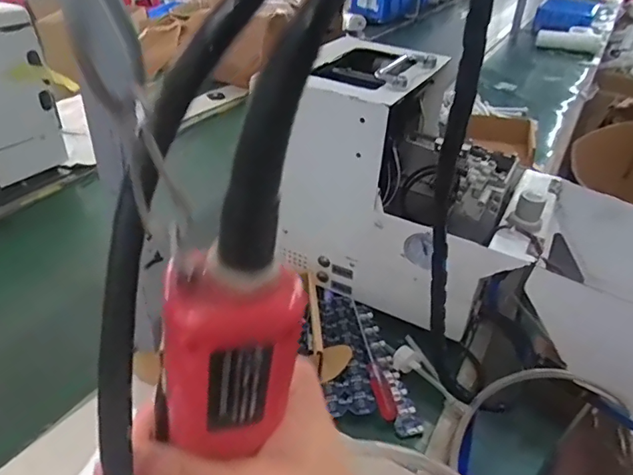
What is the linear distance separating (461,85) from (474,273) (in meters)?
0.281

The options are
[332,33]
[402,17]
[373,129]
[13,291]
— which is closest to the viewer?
[373,129]

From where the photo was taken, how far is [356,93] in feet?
1.684

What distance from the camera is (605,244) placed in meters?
0.727

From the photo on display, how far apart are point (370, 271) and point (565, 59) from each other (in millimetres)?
1724

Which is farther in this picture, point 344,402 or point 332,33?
point 332,33

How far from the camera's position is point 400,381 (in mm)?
549

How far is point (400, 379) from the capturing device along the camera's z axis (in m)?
0.554

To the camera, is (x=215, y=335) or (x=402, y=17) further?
(x=402, y=17)

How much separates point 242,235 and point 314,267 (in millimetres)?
516

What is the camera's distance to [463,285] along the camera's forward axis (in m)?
0.549

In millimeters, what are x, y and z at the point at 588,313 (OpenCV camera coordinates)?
(269, 76, 498)

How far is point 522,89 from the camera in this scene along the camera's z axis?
1.675 meters

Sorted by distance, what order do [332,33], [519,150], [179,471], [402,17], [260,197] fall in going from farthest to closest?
[402,17] → [332,33] → [519,150] → [179,471] → [260,197]

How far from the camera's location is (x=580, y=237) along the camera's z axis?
734mm

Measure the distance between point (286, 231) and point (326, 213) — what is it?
0.069 m

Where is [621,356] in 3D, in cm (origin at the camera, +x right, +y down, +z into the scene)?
(31.1, 12.2, 51.3)

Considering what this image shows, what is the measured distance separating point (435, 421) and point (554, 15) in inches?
70.37

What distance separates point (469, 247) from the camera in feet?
1.708

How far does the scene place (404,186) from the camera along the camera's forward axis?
60.1 cm

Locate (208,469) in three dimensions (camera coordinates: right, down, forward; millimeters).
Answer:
(-34, 73, 158)

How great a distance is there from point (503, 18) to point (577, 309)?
2.454m

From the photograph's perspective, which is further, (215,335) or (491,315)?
(491,315)
